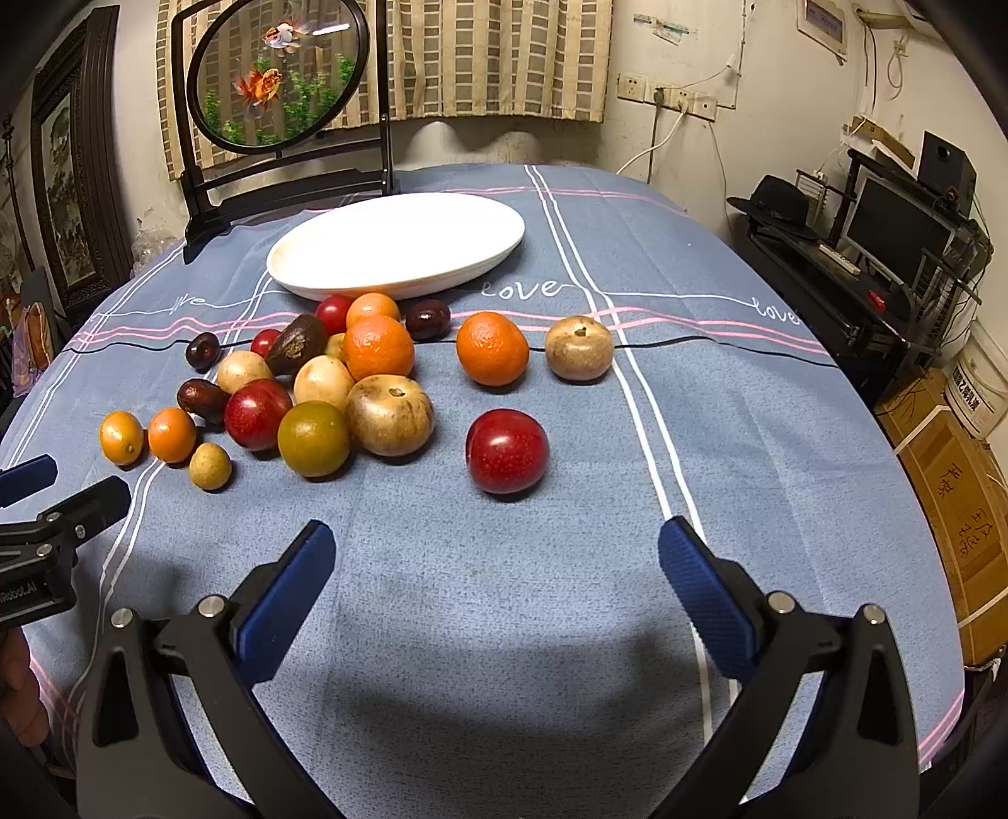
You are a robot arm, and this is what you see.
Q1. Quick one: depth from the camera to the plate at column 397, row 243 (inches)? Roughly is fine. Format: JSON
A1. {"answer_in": 15}

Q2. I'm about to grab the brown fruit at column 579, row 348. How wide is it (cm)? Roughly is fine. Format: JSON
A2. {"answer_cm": 4}

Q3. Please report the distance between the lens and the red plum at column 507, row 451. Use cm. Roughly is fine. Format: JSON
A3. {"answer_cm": 16}

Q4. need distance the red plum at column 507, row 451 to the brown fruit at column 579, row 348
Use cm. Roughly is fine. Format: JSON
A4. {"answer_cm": 9}

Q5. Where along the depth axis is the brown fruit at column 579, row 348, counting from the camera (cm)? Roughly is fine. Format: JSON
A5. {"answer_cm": 21}

